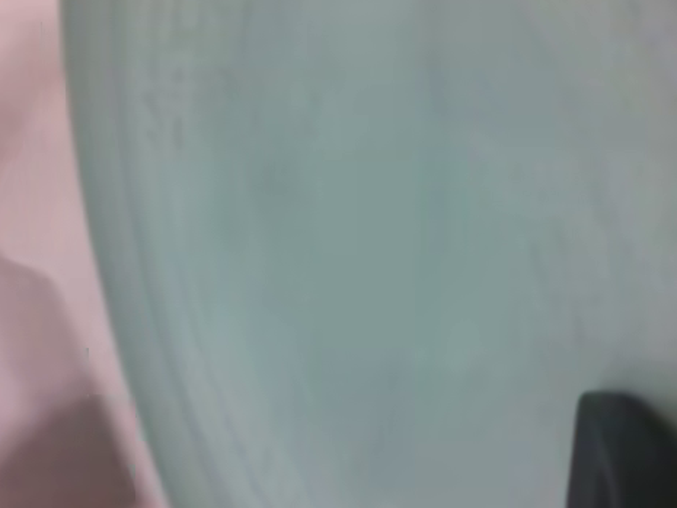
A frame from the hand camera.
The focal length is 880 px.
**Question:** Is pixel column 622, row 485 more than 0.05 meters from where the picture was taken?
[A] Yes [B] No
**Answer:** [A]

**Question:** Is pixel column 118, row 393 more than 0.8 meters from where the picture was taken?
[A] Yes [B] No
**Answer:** [B]

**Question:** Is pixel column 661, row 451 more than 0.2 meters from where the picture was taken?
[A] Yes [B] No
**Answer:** [B]

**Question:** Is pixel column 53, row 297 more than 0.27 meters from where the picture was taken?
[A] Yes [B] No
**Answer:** [A]

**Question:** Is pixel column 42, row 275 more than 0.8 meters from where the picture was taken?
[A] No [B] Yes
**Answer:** [A]

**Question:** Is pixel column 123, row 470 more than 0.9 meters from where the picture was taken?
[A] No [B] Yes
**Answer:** [A]

